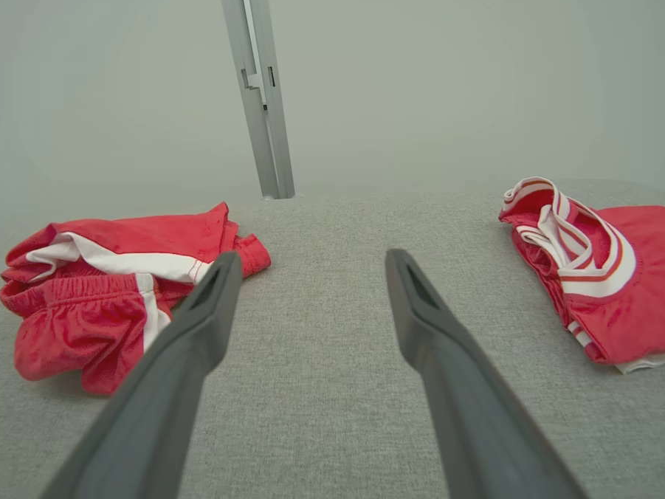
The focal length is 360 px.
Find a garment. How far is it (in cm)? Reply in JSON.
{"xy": [94, 293], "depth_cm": 23.5}
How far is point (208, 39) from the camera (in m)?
0.669
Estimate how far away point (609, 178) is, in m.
0.700
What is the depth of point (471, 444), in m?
0.059
